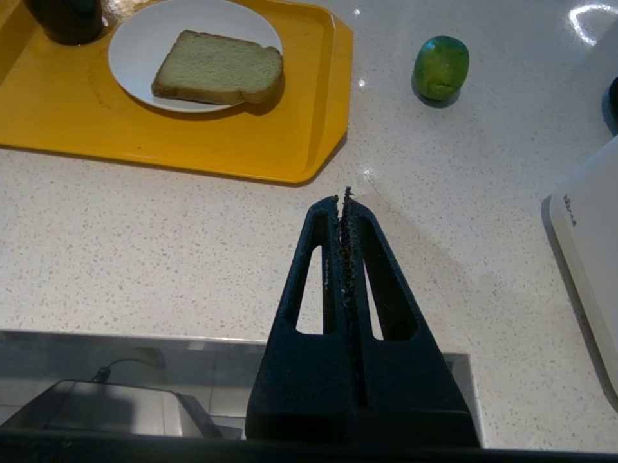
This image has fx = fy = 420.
the surface at [87, 215] camera distance (inches) ... 15.5
camera range to the surface at [238, 278] (inches) ... 15.0
spatial distance the surface at [514, 277] to the surface at [517, 20] (inches) ... 17.0
range to the surface at [49, 231] (inches) ... 15.1
